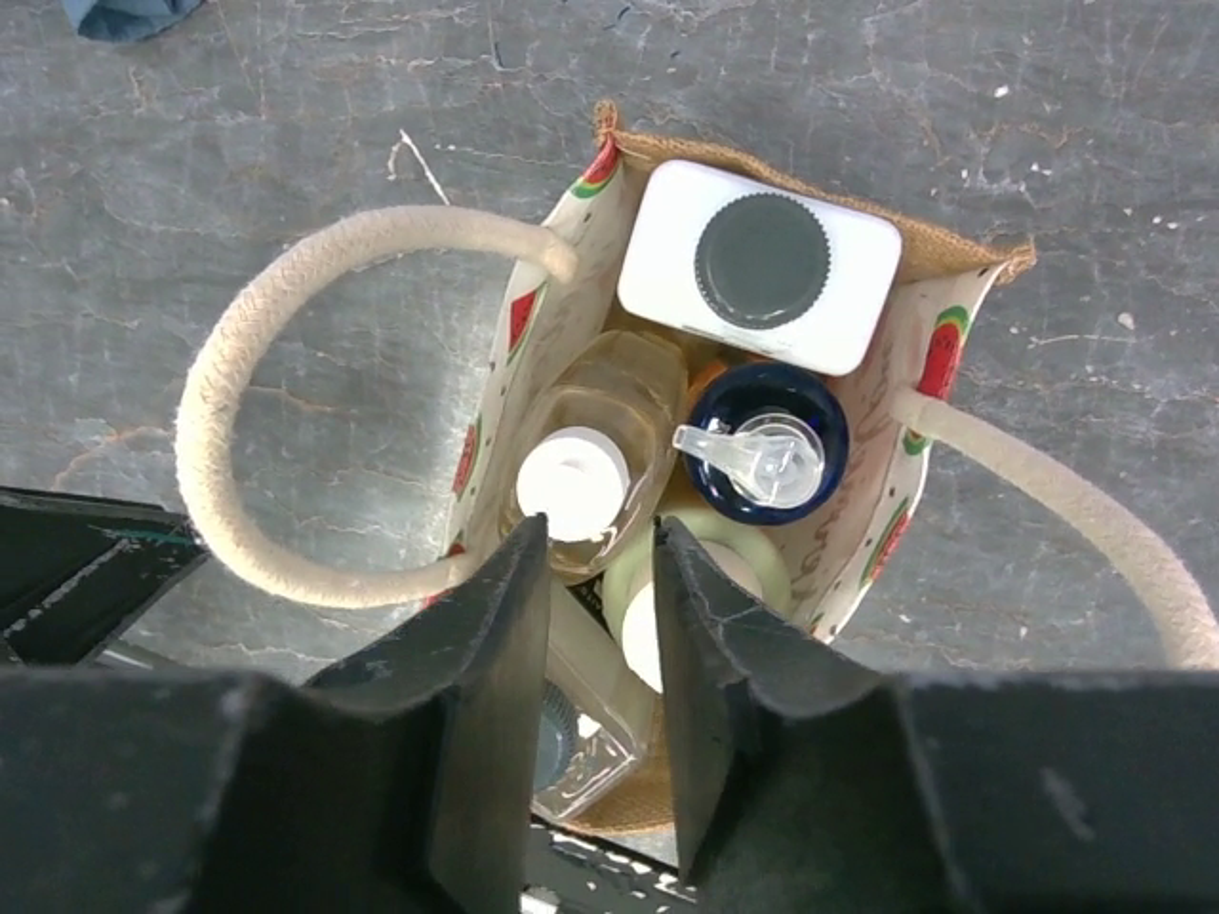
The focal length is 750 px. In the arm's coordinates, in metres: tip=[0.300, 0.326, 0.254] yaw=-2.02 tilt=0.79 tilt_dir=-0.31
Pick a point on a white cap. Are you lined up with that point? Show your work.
White cap: pixel (572, 480)
Where the gripper would land if it went straight down: (631, 493)
Error right in the image: about -0.014 m
Error up in the image: about 0.004 m
Image right, in the arm's axes = (cos(yaw), sin(yaw)) = (cos(-2.02), sin(-2.02)) = (-0.434, -0.901)
Image up, in the arm's axes = (-sin(yaw), cos(yaw)) = (0.901, -0.434)
Move = error right * image right + error up * image up = -0.014 * (-0.434, -0.901) + 0.004 * (0.901, -0.434) = (0.010, 0.011) m
Goal = tip + move = (0.300, 0.326) + (0.010, 0.011) = (0.310, 0.337) m
Distance to move = sqrt(0.010^2 + 0.011^2) = 0.015 m
Lined up (within 0.02 m)? 0.015 < 0.02, so yes
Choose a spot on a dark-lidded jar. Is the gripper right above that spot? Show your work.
Dark-lidded jar: pixel (555, 745)
Where the gripper would land if it went straight down: (631, 493)
Error right in the image: about -0.021 m
Error up in the image: about -0.078 m
Image right, in the arm's axes = (cos(yaw), sin(yaw)) = (cos(-2.02), sin(-2.02)) = (-0.434, -0.901)
Image up, in the arm's axes = (-sin(yaw), cos(yaw)) = (0.901, -0.434)
Move = error right * image right + error up * image up = -0.021 * (-0.434, -0.901) + (-0.078) * (0.901, -0.434) = (-0.061, 0.053) m
Goal = tip + move = (0.300, 0.326) + (-0.061, 0.053) = (0.239, 0.379) m
Distance to move = sqrt((-0.061)^2 + 0.053^2) = 0.081 m
Lined up (within 0.02 m)? 0.081 >= 0.02, so no
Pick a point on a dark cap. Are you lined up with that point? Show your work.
Dark cap: pixel (762, 263)
Where the gripper would land if it went straight down: (631, 493)
Error right in the image: about 0.035 m
Error up in the image: about 0.063 m
Image right, in the arm's axes = (cos(yaw), sin(yaw)) = (cos(-2.02), sin(-2.02)) = (-0.434, -0.901)
Image up, in the arm's axes = (-sin(yaw), cos(yaw)) = (0.901, -0.434)
Move = error right * image right + error up * image up = 0.035 * (-0.434, -0.901) + 0.063 * (0.901, -0.434) = (0.042, -0.059) m
Goal = tip + move = (0.300, 0.326) + (0.042, -0.059) = (0.342, 0.267) m
Distance to move = sqrt(0.042^2 + (-0.059)^2) = 0.072 m
Lined up (within 0.02 m)? 0.072 >= 0.02, so no
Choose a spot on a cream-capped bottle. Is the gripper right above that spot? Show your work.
Cream-capped bottle: pixel (640, 636)
Where the gripper would land if it went straight down: (631, 493)
Error right in the image: about 0.002 m
Error up in the image: about -0.049 m
Image right, in the arm's axes = (cos(yaw), sin(yaw)) = (cos(-2.02), sin(-2.02)) = (-0.434, -0.901)
Image up, in the arm's axes = (-sin(yaw), cos(yaw)) = (0.901, -0.434)
Move = error right * image right + error up * image up = 0.002 * (-0.434, -0.901) + (-0.049) * (0.901, -0.434) = (-0.045, 0.019) m
Goal = tip + move = (0.300, 0.326) + (-0.045, 0.019) = (0.255, 0.345) m
Distance to move = sqrt((-0.045)^2 + 0.019^2) = 0.049 m
Lined up (within 0.02 m)? 0.049 >= 0.02, so no
